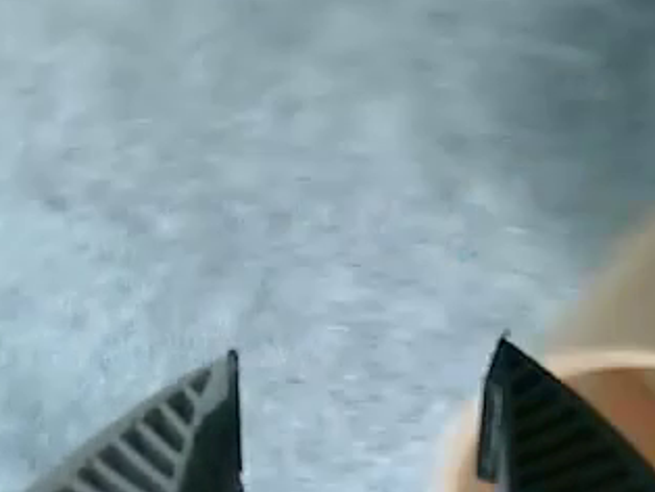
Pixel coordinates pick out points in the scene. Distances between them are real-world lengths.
Straight-line distance, the spot at (x=516, y=390) to the spot at (x=541, y=128): 101 mm.
In camera coordinates, the spot at (x=238, y=42) has a depth of 224 mm.
In this image, the depth of the spot at (x=516, y=390) is roughly 116 mm.
From where the picture was taken, the spot at (x=445, y=146) is about 214 mm away.
Taking depth into account, the spot at (x=445, y=146) and the spot at (x=238, y=42) are 55 mm apart.
Relative to the camera, the spot at (x=589, y=440) sits at a depth of 106 mm.
The camera sees the spot at (x=176, y=478) at a depth of 102 mm.
The spot at (x=176, y=478) lies at a distance from the spot at (x=349, y=126) of about 132 mm.
